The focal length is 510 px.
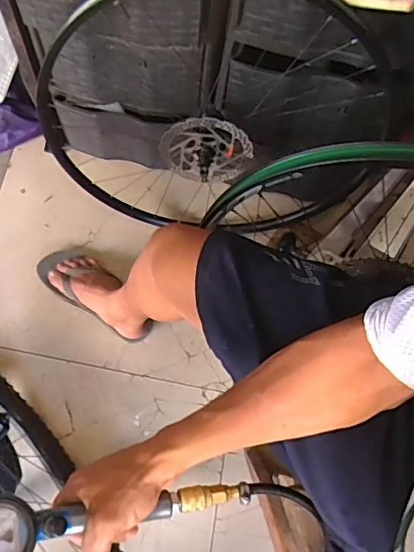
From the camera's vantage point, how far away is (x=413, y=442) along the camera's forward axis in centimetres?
48.1

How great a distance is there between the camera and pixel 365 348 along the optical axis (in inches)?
17.48

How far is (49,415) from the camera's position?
0.995 metres

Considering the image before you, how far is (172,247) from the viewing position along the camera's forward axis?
0.598 meters

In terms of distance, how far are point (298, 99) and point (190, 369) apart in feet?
1.808

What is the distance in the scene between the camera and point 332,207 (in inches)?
42.26

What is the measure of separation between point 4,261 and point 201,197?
464 mm

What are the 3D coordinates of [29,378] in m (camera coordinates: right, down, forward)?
(-0.364, 0.209, 1.013)

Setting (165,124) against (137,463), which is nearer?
(137,463)

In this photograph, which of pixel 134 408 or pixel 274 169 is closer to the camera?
pixel 274 169

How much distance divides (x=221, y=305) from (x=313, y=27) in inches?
18.26

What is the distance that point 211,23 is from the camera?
0.764 metres

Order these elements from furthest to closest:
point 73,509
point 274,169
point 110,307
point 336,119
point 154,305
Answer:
point 110,307 → point 336,119 → point 154,305 → point 274,169 → point 73,509

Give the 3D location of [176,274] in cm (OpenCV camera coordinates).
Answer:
(-3.7, -0.3, 59.1)

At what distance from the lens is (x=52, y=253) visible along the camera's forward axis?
3.574 feet

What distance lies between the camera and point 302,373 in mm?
456

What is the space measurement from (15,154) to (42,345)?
0.476 metres

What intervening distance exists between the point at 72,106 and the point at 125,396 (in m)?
0.595

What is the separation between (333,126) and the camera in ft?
2.938

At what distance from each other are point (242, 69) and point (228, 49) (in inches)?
2.43

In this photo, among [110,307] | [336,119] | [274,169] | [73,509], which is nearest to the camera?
[73,509]

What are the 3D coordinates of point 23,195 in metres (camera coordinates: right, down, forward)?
(-0.433, -0.190, 1.154)

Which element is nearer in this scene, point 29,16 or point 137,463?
point 137,463
